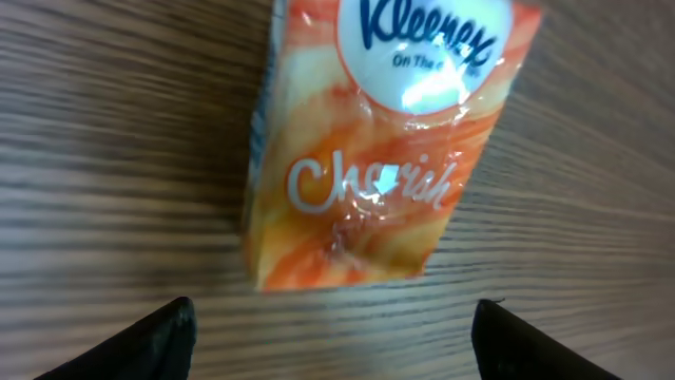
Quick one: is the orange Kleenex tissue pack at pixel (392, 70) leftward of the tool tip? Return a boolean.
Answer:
false
